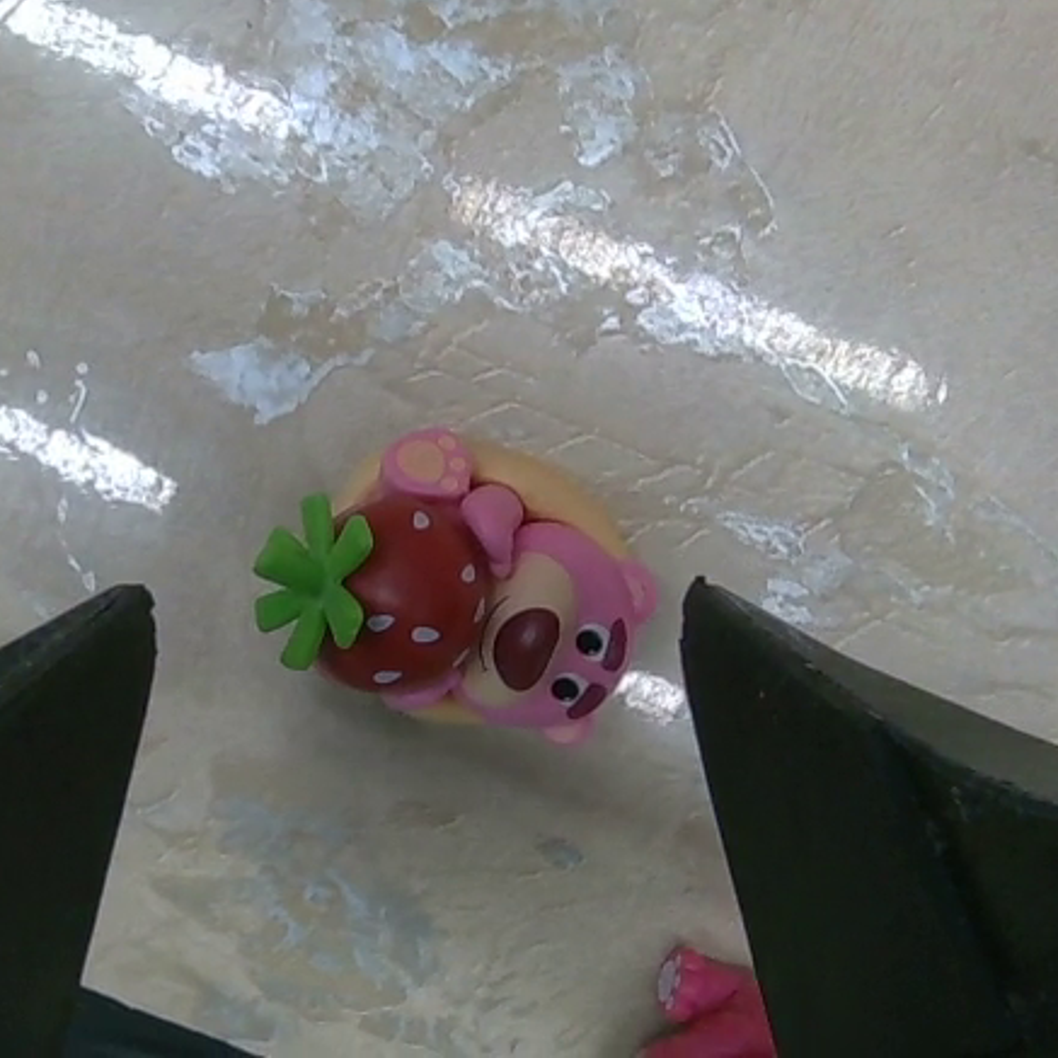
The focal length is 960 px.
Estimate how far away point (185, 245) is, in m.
0.185
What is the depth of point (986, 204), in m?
0.178
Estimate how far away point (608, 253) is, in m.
0.182
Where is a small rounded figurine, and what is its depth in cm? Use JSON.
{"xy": [466, 587], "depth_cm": 15.0}
